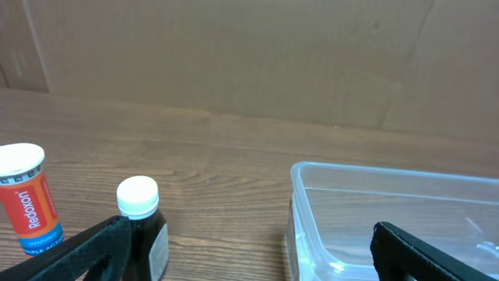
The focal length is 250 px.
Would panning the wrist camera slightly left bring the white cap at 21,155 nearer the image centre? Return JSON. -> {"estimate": "yes"}
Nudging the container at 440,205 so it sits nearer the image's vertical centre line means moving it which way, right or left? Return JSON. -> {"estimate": "left"}
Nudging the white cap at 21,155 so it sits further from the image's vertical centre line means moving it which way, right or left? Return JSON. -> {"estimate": "left"}
